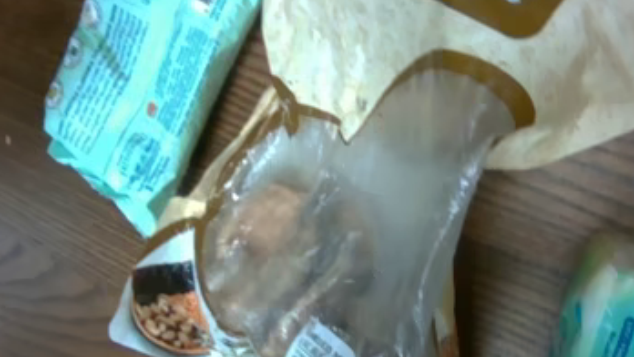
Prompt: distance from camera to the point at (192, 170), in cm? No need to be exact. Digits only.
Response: 26

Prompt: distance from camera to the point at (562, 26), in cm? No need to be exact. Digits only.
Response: 14

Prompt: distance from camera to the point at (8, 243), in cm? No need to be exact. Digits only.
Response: 33

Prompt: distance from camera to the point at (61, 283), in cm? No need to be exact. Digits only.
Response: 31

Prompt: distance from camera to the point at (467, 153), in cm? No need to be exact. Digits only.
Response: 14

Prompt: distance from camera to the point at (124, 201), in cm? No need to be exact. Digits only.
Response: 24

